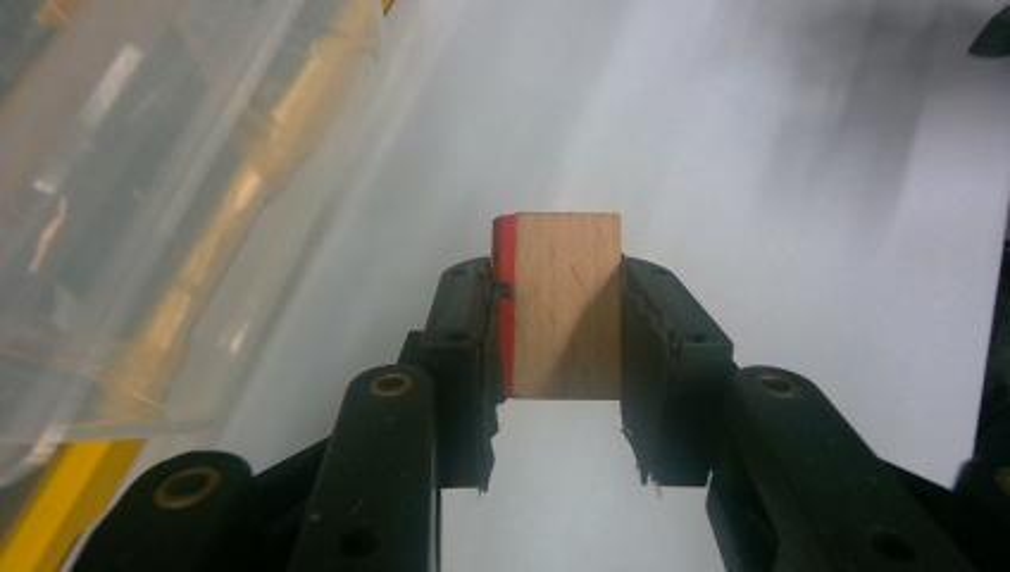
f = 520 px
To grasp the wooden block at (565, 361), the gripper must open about 17 mm.
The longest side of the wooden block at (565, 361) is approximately 30 mm.
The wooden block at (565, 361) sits 87 mm from the camera.
